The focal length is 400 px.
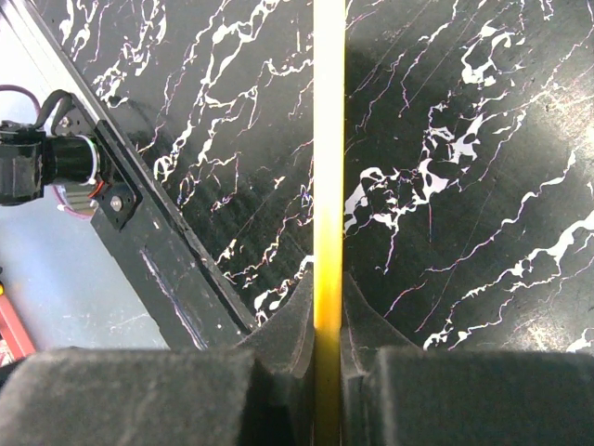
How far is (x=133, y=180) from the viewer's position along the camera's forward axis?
52.6 cm

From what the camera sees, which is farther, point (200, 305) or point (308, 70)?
point (200, 305)

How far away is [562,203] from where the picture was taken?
25.6cm

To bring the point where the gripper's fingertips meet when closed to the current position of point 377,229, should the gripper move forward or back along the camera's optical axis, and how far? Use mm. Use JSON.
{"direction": "forward", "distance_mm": 190}

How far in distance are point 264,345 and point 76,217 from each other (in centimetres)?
62.0

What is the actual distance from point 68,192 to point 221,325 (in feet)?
1.058

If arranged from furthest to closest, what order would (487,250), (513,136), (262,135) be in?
(262,135), (487,250), (513,136)

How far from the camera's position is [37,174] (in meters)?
0.477

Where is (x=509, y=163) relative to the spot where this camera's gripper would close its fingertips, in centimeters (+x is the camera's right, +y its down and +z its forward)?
(14.5, -6.2, 12.4)

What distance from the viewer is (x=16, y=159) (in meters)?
0.447

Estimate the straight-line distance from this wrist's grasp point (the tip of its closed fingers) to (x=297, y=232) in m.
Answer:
0.240

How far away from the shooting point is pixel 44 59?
1.988 ft

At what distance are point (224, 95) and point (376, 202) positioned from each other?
0.647ft

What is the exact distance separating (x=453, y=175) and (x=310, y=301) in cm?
22.7

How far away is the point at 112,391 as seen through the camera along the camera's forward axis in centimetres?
3.4

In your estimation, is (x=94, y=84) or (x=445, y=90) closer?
(x=445, y=90)

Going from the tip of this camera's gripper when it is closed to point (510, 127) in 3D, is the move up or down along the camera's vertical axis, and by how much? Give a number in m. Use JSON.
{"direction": "up", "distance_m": 0.086}

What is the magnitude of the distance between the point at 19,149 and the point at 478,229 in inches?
18.14

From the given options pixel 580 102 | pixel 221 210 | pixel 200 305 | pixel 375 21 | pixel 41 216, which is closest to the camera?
pixel 580 102

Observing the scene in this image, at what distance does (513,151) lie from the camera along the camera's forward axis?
0.886 ft

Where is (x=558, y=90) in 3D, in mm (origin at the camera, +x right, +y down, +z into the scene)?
(172, -87, 250)

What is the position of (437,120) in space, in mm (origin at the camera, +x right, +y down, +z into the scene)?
(107, -78, 298)

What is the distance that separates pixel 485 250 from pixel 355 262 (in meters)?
0.111

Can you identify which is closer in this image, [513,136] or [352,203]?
[513,136]

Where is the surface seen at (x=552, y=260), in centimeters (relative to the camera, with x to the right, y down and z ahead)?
(17.9, 2.6, 26.5)

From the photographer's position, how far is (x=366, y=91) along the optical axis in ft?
1.077

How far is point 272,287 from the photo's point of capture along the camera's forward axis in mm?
417
